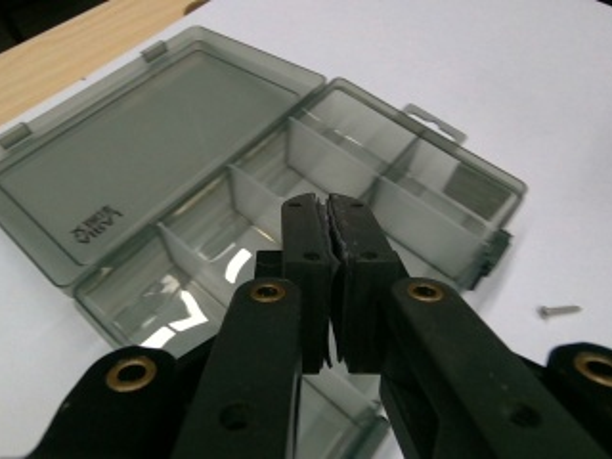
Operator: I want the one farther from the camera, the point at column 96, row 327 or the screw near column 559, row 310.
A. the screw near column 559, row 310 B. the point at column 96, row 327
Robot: A
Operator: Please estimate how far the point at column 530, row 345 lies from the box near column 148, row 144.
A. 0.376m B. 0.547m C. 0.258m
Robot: C
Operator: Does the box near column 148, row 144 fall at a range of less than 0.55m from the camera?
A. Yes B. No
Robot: A
